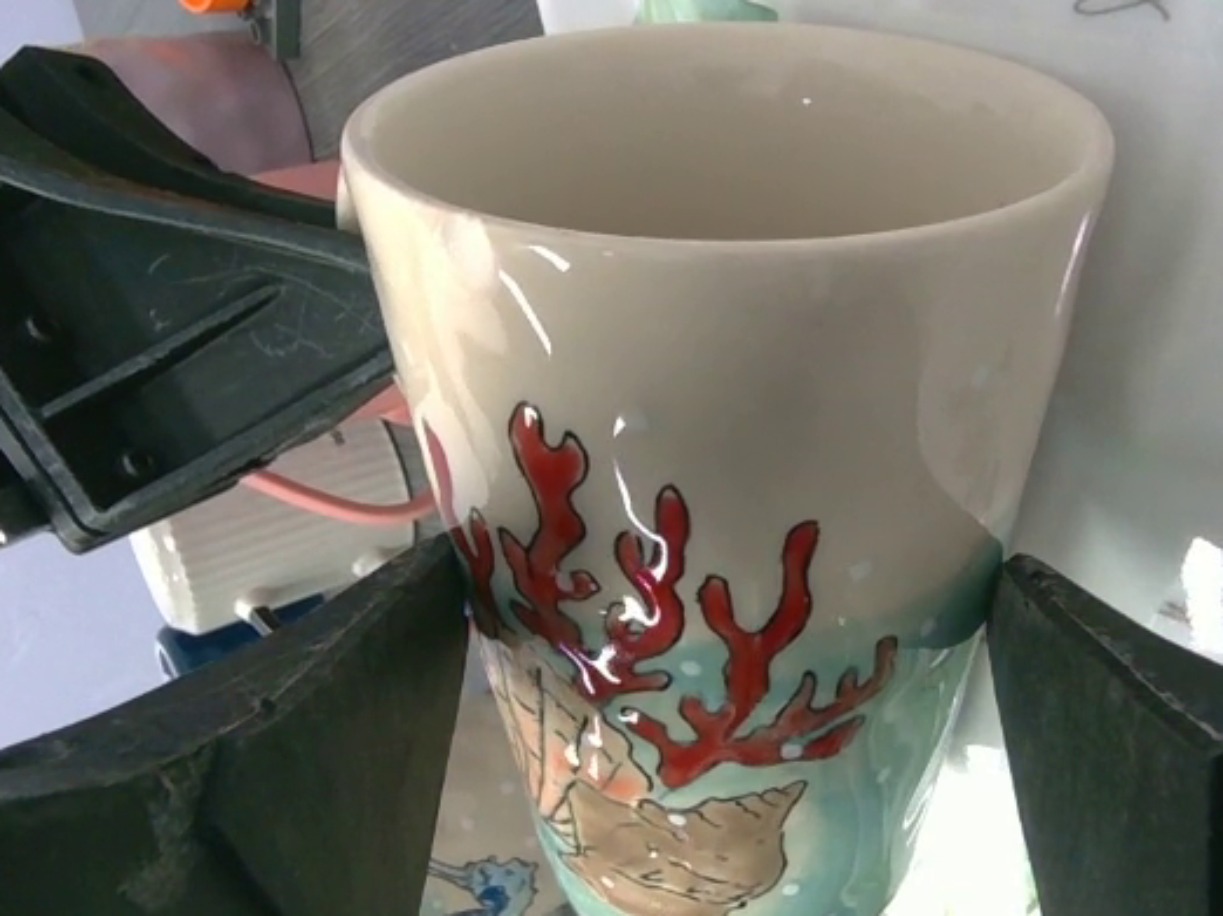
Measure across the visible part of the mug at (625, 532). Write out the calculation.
Real span ≈ 13.4 cm
Edges: (543, 842), (761, 27)
Apparent span = √((761 − 543)² + (842 − 27)²) = 844 px
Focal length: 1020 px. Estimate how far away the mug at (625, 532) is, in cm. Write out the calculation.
Distance from the camera = focal length × real span / apparent span = 1020 × 13.4 / 844 = 16.2 cm
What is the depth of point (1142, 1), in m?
0.13
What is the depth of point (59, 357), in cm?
18.7
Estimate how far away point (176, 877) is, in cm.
6.9
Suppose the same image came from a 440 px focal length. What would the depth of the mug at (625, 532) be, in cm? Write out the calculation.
Distance from the camera = focal length × real span / apparent span = 440 × 13.4 / 844 = 7.0 cm
